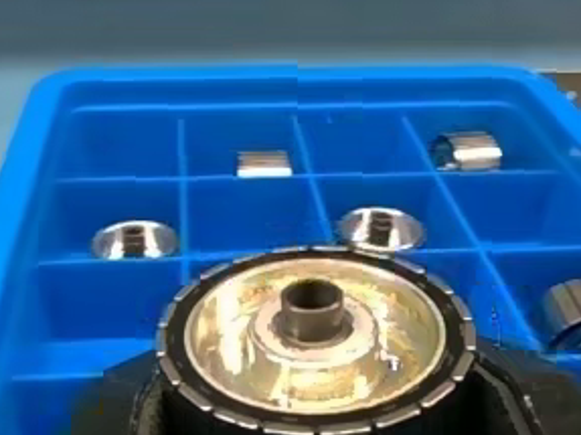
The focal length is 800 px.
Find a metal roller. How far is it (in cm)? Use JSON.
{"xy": [316, 365], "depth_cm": 8.4}
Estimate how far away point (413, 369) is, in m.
0.083
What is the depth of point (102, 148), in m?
0.341
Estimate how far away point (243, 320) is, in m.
0.091
